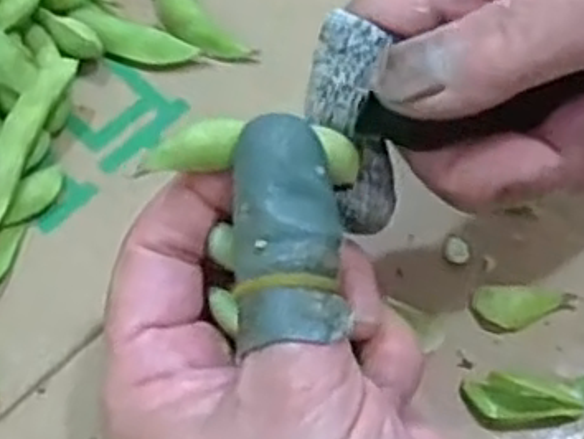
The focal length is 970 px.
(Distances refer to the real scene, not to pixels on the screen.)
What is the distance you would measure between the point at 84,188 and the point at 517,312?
13.5cm

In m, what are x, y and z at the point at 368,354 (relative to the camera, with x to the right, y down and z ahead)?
(0.018, 0.031, 0.225)

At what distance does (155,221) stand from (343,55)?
2.28 inches

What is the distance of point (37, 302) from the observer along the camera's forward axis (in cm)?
28.4

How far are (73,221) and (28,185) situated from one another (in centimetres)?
1.8

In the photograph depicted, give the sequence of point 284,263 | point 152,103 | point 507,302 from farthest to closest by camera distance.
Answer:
point 152,103 → point 507,302 → point 284,263

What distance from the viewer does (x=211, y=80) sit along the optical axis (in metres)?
0.318

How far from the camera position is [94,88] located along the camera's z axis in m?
0.317

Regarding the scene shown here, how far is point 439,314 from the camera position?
0.907 ft

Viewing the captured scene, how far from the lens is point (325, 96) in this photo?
0.733 feet

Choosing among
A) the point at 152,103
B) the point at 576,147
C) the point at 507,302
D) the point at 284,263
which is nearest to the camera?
the point at 284,263

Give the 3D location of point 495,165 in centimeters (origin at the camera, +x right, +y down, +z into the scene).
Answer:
(4.6, -1.2, 22.0)

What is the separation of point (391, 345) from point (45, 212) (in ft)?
0.407

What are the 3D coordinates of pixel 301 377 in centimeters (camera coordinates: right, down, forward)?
(0.2, 3.0, 18.7)

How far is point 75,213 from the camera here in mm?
295

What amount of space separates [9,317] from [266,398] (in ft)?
0.397

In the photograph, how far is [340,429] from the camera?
0.184 metres

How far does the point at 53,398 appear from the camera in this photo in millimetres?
271

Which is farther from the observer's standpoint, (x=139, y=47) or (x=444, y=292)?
(x=139, y=47)

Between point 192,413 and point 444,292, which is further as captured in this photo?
point 444,292

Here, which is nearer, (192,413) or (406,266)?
(192,413)

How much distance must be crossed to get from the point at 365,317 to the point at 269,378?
0.040m

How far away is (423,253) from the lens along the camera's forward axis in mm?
283
